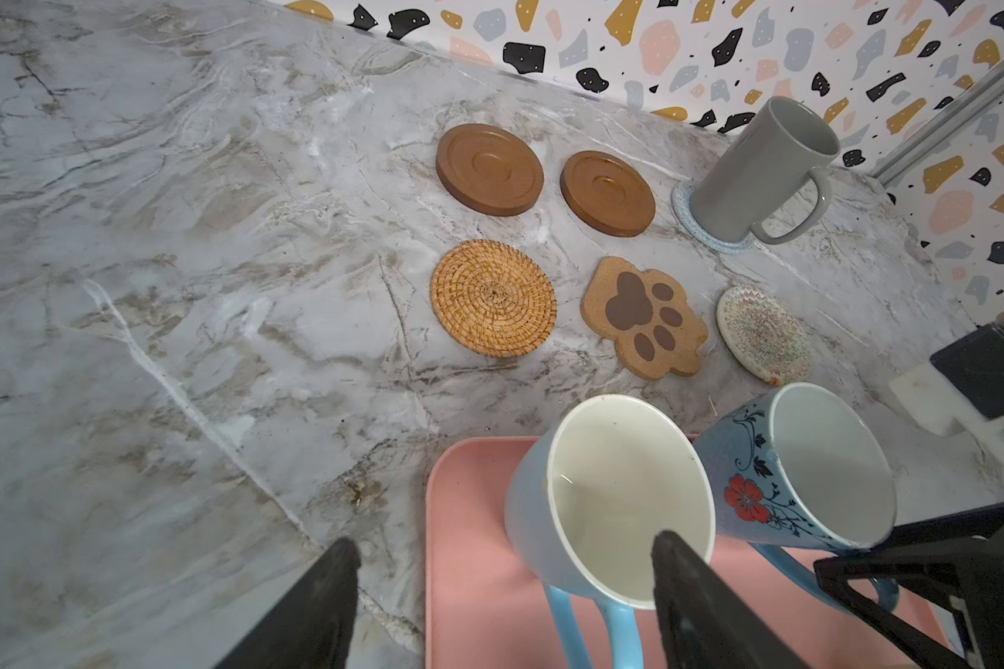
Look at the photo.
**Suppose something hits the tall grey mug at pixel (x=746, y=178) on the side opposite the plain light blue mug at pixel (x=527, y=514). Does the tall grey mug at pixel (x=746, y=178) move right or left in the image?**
Left.

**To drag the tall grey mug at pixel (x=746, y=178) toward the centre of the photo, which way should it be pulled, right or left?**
Left.

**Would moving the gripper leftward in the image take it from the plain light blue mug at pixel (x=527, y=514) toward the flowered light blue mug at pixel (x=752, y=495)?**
No.

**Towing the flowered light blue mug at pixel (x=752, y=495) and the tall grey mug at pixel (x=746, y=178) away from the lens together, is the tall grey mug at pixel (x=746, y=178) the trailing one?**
No.

